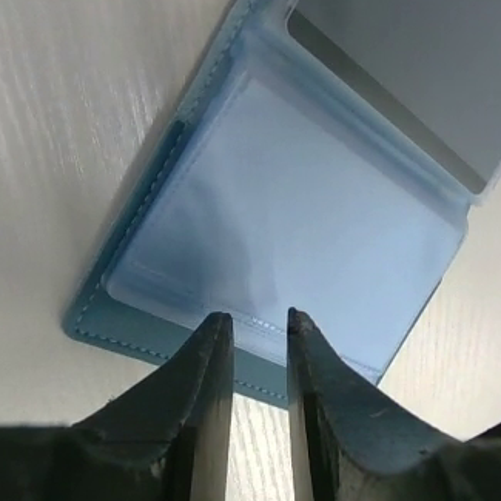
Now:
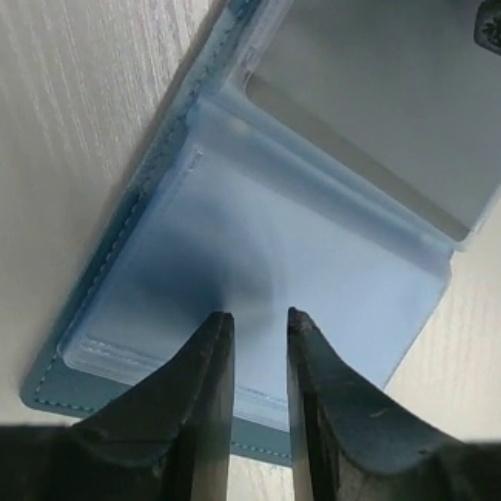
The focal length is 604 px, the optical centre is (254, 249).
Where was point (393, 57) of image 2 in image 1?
[421, 4]
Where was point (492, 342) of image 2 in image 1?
out of view
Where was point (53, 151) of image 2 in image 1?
[106, 75]
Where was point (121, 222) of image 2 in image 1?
[165, 152]
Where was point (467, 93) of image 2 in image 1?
[487, 45]
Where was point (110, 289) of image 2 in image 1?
[154, 218]
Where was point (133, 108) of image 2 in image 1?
[182, 38]
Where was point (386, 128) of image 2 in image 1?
[413, 74]
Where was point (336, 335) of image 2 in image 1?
[363, 281]
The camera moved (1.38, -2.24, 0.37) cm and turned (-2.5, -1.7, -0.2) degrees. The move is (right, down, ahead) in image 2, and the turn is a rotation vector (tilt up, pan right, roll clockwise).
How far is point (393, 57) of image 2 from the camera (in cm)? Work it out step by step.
Same point in image 1: (421, 4)
Lens distortion: small
With the camera's turn undone = (421, 4) rotated by (2.5, 1.7, 0.2) degrees = (445, -29)
Disparity in y = -29 - 57 = -86 px
Pixels from centre = -29 - 249 = -278 px
Depth = (focal length × move down - pixels from centre × move ahead) / disparity = (604 × (-2.24) - (-278) × 0.37) / (-86) = (-1352.96 - (-102.86)) / (-86) = -1250.1 / (-86) = 14.5 cm
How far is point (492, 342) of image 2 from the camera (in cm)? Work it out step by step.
Same point in image 1: out of view, so can't triangulate
Estimated depth ≈ 22.1 cm
